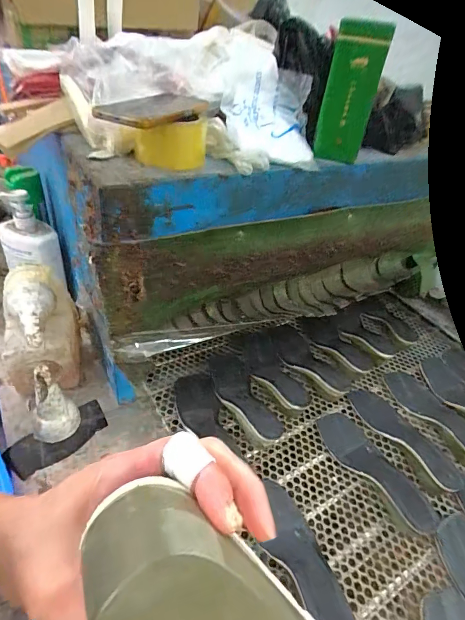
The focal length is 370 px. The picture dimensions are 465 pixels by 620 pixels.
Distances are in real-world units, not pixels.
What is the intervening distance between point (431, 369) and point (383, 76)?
2.032ft

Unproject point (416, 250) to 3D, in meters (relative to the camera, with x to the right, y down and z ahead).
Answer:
(0.461, -0.149, 0.930)

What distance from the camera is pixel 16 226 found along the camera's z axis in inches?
27.30

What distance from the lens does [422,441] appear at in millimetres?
707

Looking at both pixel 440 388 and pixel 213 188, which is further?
pixel 440 388

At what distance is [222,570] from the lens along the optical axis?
128mm

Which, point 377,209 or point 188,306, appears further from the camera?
point 377,209

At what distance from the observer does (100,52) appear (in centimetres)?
52.9

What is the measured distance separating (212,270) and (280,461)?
0.353 metres

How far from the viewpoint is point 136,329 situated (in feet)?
1.890

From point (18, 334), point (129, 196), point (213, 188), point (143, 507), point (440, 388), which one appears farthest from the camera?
point (440, 388)

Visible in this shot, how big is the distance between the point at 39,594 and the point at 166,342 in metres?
0.475

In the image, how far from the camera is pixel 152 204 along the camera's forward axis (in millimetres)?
458

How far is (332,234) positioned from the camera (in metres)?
0.666

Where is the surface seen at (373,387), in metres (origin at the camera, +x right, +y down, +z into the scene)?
(0.304, 0.166, 0.797)

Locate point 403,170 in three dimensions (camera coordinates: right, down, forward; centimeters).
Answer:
(30.5, -24.8, 66.0)

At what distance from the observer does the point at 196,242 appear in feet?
1.712

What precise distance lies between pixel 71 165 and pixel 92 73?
5.96 inches

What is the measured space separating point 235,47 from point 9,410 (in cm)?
72.1

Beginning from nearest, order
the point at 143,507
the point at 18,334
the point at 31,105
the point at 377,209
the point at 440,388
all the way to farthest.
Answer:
the point at 143,507, the point at 31,105, the point at 18,334, the point at 377,209, the point at 440,388

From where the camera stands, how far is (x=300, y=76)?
60.4 centimetres

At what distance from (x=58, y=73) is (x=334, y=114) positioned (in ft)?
1.364

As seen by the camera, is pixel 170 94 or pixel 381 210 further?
pixel 381 210
